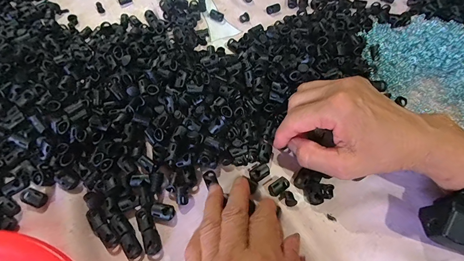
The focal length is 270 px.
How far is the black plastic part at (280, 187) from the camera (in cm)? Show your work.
Edge pixels: (269, 193), (287, 179)
Actual size ≈ 2.3 cm
Apparent size = √((287 - 269)² + (193 - 179)²) = 23 px
Depth = focal length · actual size / apparent size = 270 · 2.3 / 23 = 27.0 cm
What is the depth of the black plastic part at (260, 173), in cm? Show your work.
Edge pixels: (250, 179), (268, 165)
Actual size ≈ 2.2 cm
Apparent size = √((268 - 250)² + (179 - 165)²) = 23 px
Depth = focal length · actual size / apparent size = 270 · 2.2 / 23 = 25.8 cm
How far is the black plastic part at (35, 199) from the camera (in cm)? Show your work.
Edge pixels: (21, 192), (46, 203)
Actual size ≈ 2.6 cm
Apparent size = √((46 - 21)² + (203 - 192)²) = 27 px
Depth = focal length · actual size / apparent size = 270 · 2.6 / 27 = 26.0 cm
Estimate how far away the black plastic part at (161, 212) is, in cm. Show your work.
Edge pixels: (150, 212), (175, 212)
Actual size ≈ 2.3 cm
Apparent size = 175 - 150 = 25 px
Depth = focal length · actual size / apparent size = 270 · 2.3 / 25 = 24.8 cm
